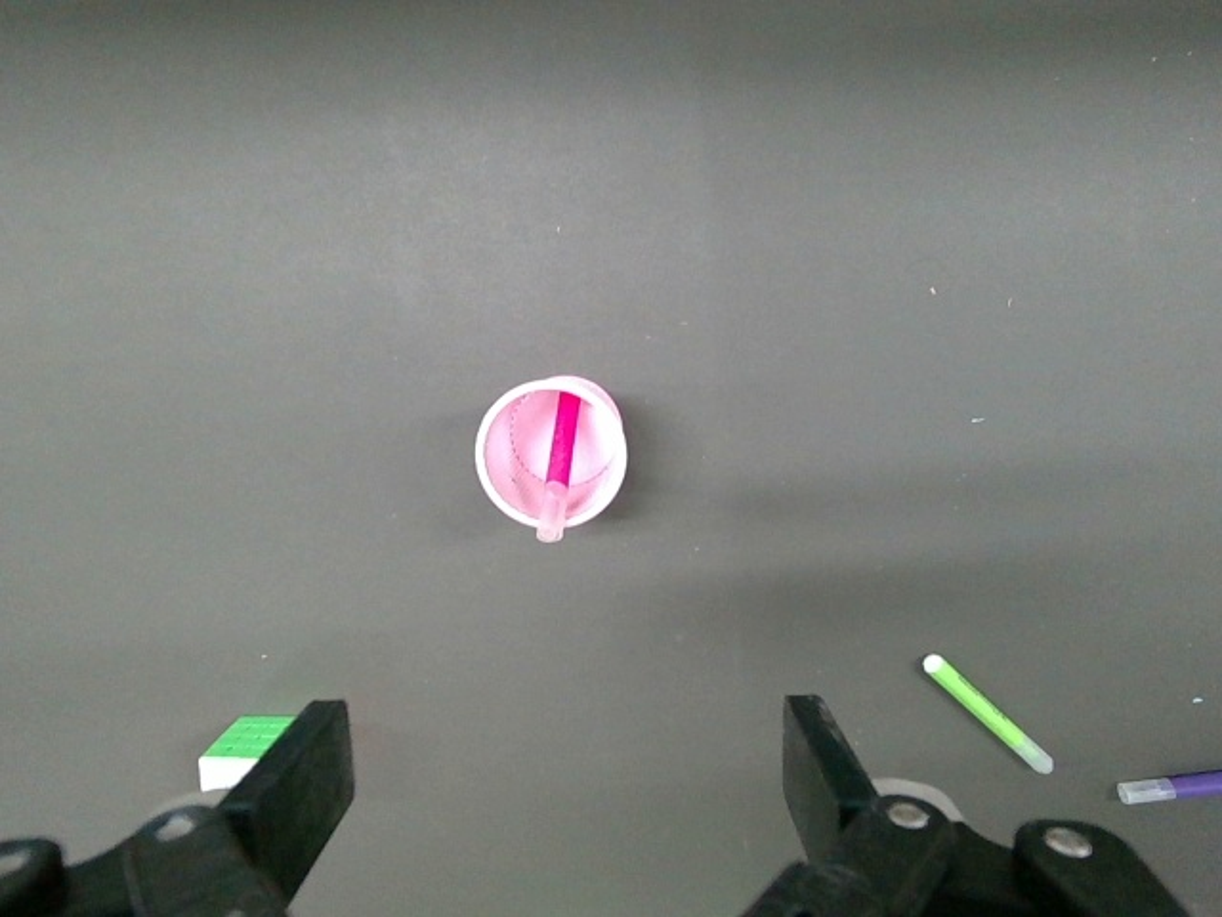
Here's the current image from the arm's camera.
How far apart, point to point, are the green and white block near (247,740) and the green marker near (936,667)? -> Around 520 mm.
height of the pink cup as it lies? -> It stands 92 mm high.
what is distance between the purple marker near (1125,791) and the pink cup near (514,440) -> Straight line: 547 mm.
